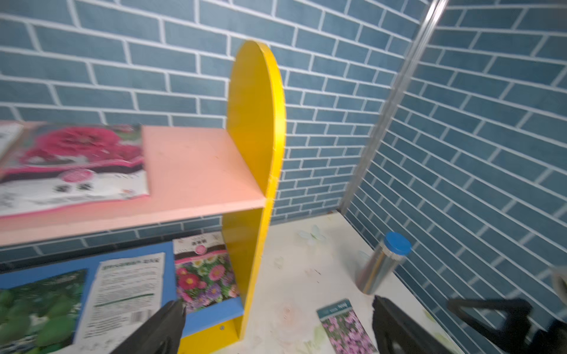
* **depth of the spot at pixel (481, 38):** 19.3 in
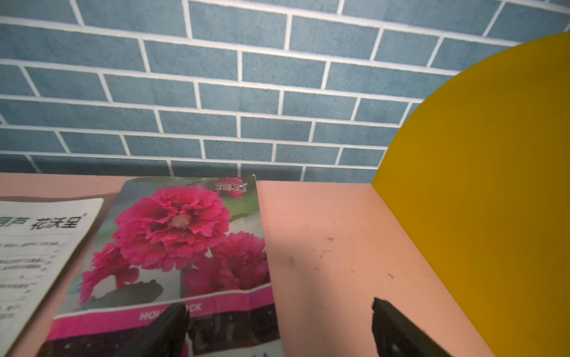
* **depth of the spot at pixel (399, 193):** 7.2 in
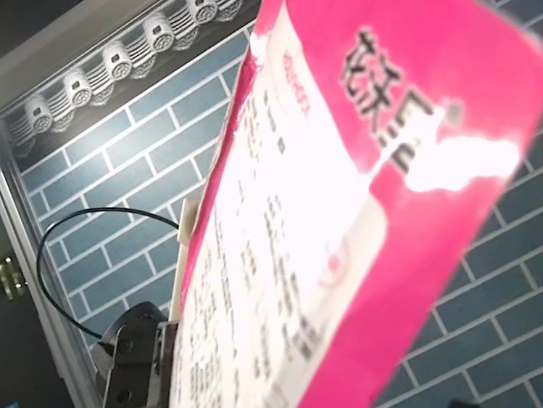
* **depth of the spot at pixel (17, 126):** 30.8 in
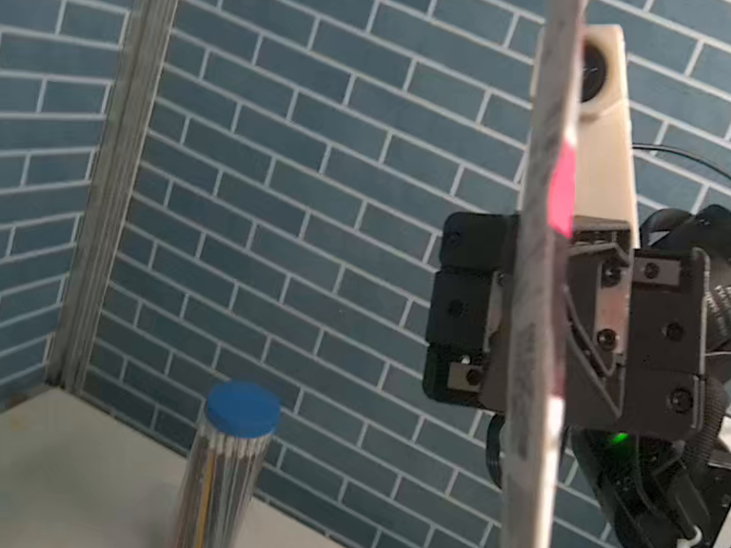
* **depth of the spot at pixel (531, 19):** 25.3 in
